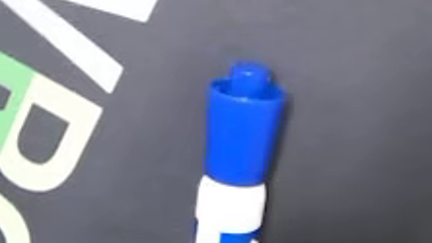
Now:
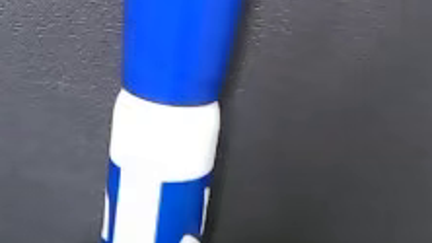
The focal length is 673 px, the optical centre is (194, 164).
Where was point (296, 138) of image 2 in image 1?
[322, 206]
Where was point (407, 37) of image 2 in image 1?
[392, 144]
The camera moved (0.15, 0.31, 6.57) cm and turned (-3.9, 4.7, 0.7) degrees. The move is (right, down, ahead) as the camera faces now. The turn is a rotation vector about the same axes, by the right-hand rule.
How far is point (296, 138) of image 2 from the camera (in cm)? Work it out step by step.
Same point in image 1: (322, 206)
Lens distortion: small
With the camera's turn undone = (322, 206) rotated by (3.9, -4.7, -0.7) degrees = (266, 159)
Disparity in x = 266 - 296 = -30 px
Pixels from centre = 266 - 194 = 72 px
Depth = (focal length · move right - pixels from centre · move ahead) / disparity = (673 · 0.15 - 72 · 6.57) / (-30) = (100.95 - 473.04) / (-30) = -372.09 / (-30) = 12.4 cm
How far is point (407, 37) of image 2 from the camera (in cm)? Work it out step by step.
Same point in image 1: (392, 144)
Lens distortion: small
With the camera's turn undone = (392, 144) rotated by (3.9, -4.7, -0.7) degrees = (333, 97)
Disparity in x = 333 - 407 = -74 px
Pixels from centre = 333 - 194 = 139 px
Depth = (focal length · move right - pixels from centre · move ahead) / disparity = (673 · 0.15 - 139 · 6.57) / (-74) = (100.95 - 913.23) / (-74) = -812.28 / (-74) = 11.0 cm
